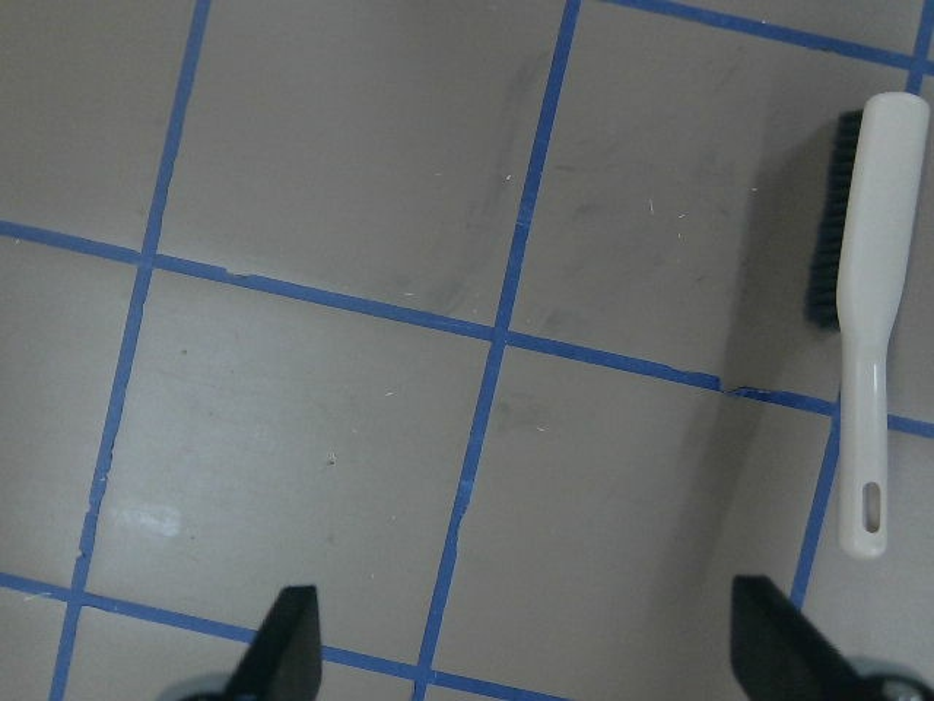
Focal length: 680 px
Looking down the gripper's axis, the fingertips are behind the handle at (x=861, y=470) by 21.9 centimetres.
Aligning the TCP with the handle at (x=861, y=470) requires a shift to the right.
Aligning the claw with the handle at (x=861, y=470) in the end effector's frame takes 20.6 centimetres to the right and 3.1 centimetres down.
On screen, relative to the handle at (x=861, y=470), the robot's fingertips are lower.
